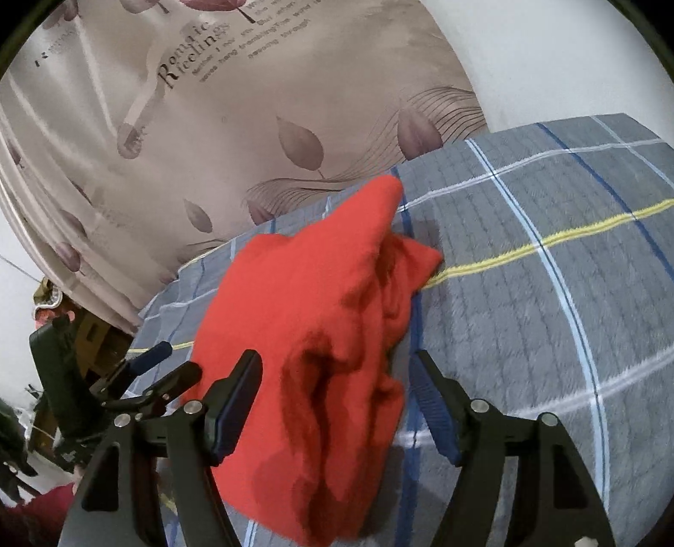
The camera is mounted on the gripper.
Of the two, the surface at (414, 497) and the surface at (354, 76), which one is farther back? the surface at (354, 76)
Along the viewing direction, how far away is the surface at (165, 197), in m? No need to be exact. ~0.43 meters
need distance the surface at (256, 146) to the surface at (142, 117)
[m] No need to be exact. ~0.23 meters
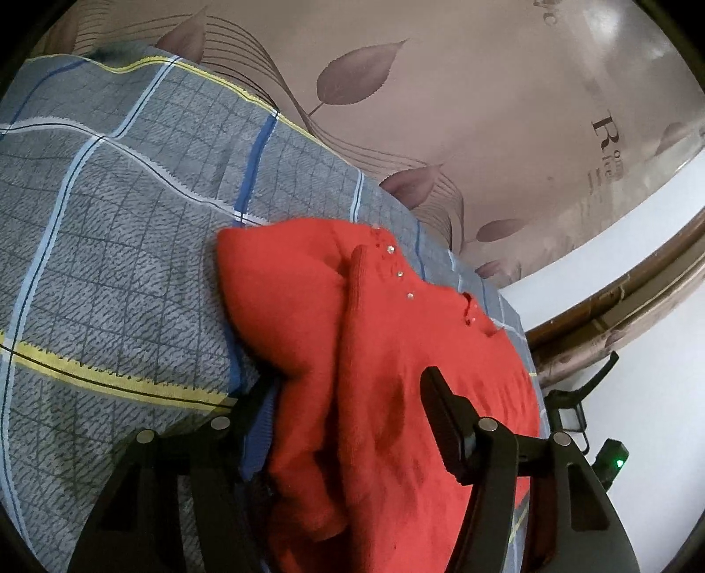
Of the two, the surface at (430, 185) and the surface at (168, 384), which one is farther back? the surface at (430, 185)
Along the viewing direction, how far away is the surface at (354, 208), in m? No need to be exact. ~0.24 meters
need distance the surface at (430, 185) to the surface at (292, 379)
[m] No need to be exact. ~0.28 meters
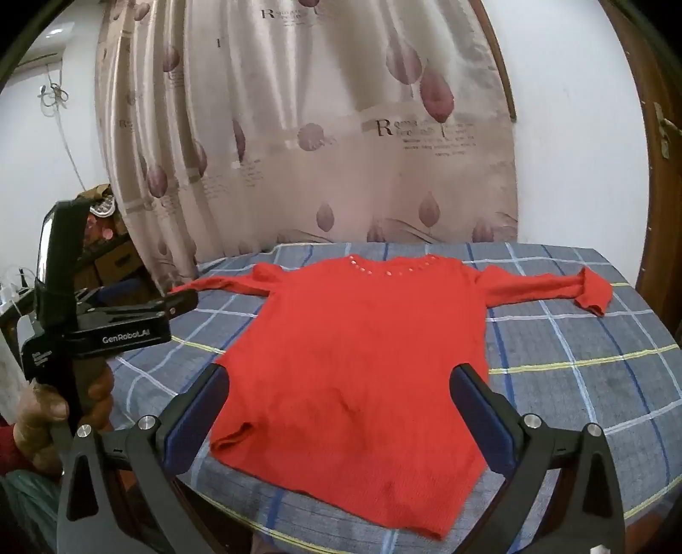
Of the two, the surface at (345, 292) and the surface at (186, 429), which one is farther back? the surface at (345, 292)
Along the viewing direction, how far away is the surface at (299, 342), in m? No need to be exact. ~0.37 meters
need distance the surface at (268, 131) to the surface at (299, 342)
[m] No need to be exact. ~0.57 meters
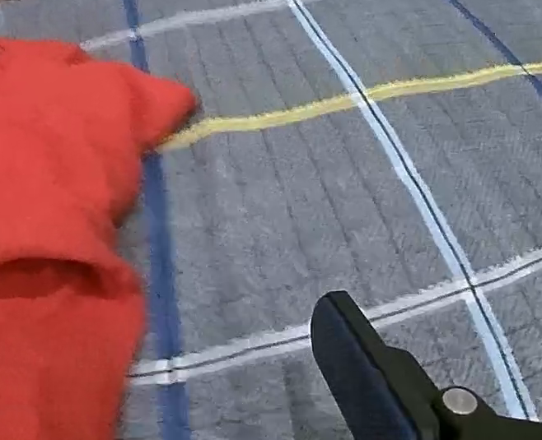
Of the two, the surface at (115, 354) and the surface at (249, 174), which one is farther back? the surface at (249, 174)
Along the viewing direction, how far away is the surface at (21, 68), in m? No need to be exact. ~0.25 meters
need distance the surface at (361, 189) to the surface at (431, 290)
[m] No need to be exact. ~0.05 meters
